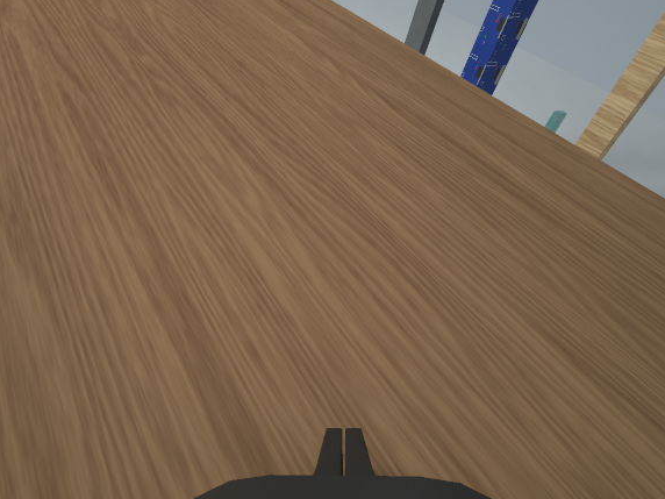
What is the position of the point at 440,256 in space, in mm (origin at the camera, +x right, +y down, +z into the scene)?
(67, 4, 261)

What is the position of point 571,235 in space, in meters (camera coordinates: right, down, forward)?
(0.182, -0.011, 0.318)

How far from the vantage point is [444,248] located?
0.269 meters

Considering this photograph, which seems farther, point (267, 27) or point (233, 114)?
point (267, 27)

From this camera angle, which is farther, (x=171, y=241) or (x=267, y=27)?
(x=267, y=27)

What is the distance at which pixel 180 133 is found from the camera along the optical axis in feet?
0.980

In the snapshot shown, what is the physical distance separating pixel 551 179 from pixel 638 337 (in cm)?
18.2

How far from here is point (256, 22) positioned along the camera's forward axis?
1.754 feet

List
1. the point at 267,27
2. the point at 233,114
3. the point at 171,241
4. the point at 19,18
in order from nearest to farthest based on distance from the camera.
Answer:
the point at 171,241 → the point at 233,114 → the point at 19,18 → the point at 267,27

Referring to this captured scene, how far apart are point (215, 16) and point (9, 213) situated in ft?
1.333

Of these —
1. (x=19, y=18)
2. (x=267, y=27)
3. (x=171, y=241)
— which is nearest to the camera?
(x=171, y=241)

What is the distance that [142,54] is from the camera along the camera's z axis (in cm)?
38.4

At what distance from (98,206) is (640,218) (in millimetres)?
422

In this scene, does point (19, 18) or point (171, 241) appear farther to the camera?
point (19, 18)

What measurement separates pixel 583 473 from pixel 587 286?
0.137 m

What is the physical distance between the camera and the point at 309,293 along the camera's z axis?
213 mm

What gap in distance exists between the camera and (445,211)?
30.3 centimetres

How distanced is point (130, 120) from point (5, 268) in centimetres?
15.0

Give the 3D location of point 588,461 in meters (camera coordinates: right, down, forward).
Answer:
(0.110, 0.091, 0.178)

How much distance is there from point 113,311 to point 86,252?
4.0cm

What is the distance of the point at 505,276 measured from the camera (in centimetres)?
26.2

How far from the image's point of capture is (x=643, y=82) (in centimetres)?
157.4

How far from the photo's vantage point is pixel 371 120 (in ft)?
1.285
